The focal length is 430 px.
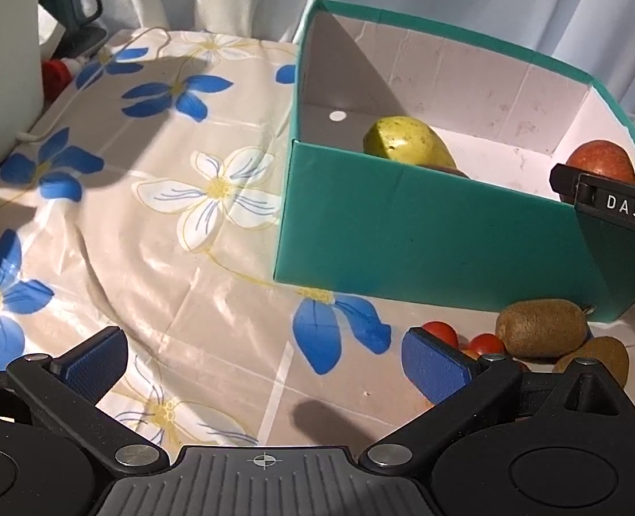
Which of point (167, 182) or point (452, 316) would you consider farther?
point (167, 182)

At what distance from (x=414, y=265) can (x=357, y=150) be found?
0.15 meters

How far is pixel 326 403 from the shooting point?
0.738 feet

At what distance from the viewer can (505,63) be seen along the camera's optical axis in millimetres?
334

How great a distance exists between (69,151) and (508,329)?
0.35 metres

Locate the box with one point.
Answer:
(404, 233)

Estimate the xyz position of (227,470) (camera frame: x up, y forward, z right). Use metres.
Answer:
(-0.033, 0.059, -0.013)

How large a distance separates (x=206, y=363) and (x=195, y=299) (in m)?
0.04

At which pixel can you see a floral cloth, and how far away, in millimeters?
(171, 216), 282 millimeters

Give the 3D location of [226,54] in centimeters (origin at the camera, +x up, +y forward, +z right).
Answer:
(22.4, 42.7, -9.6)

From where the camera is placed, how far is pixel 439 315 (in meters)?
0.27

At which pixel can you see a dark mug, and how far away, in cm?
(73, 4), 38.5 cm

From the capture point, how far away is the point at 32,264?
0.778 feet

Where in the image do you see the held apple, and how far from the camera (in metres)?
(602, 161), 0.218 metres

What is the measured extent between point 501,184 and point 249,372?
10.89 inches

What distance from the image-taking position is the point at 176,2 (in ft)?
1.42

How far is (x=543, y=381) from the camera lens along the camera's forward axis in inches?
3.44

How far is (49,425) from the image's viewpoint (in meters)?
0.07

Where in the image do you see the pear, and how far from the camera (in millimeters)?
[407,140], 285 millimeters

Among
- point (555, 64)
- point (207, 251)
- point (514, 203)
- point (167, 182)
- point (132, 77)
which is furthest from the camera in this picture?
point (132, 77)

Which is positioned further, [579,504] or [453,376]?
[453,376]

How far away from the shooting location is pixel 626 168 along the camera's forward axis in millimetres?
211
